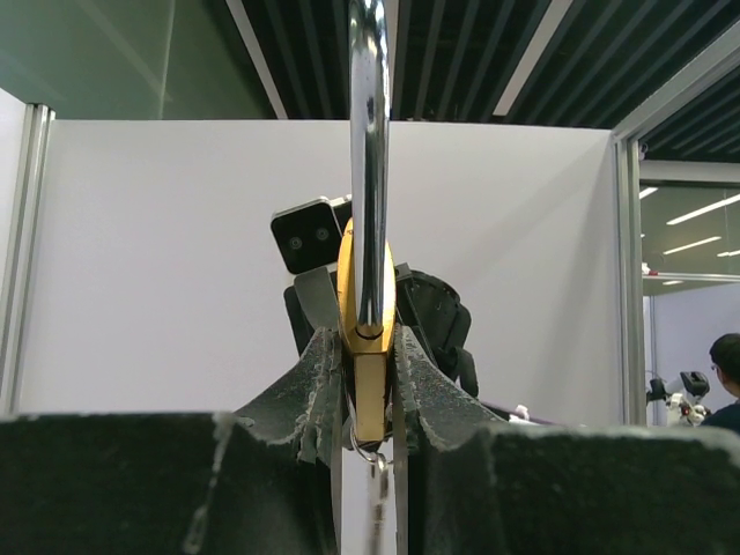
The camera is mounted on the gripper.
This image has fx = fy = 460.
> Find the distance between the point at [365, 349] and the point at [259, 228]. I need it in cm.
69.1 centimetres
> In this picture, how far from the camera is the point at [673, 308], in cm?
290.4 centimetres
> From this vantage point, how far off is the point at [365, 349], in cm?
11.6 centimetres
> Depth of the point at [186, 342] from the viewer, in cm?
75.1 centimetres
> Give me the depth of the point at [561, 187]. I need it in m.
0.781 metres
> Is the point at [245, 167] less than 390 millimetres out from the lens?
No
